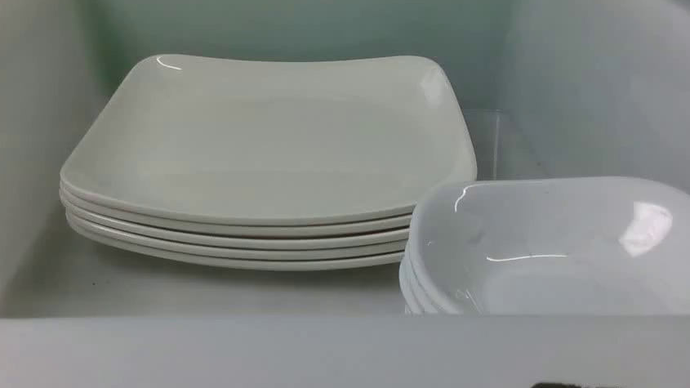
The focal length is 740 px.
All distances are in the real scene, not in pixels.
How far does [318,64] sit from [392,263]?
8.31 inches

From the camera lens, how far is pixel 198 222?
37.8cm

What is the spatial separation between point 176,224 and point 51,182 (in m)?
0.14

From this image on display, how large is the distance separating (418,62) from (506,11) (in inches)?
3.70

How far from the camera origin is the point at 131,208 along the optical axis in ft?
1.25

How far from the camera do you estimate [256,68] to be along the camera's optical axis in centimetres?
56.0

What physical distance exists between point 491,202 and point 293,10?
1.101 feet

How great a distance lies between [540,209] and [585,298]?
0.164ft

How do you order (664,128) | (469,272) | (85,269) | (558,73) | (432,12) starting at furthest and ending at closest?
1. (432,12)
2. (558,73)
3. (85,269)
4. (664,128)
5. (469,272)

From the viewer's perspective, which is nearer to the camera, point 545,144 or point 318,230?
point 318,230

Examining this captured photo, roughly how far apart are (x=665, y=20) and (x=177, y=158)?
0.28 meters

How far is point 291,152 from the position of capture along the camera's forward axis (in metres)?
0.47

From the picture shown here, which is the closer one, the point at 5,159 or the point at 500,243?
the point at 500,243

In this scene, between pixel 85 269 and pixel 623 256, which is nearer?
pixel 623 256

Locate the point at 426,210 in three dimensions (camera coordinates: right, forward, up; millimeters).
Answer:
(31, 286, -6)

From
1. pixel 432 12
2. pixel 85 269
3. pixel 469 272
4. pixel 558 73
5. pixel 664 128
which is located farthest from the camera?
pixel 432 12

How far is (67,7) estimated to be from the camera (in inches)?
20.67

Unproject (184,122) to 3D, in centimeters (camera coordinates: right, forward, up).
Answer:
(-10.8, 49.8, 4.8)

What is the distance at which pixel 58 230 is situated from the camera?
1.490 ft

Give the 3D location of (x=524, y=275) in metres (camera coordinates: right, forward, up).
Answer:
(0.068, 0.284, -0.031)

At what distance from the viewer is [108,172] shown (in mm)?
432

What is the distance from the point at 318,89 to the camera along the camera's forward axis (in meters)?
0.55

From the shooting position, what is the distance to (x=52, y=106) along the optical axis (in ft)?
1.58
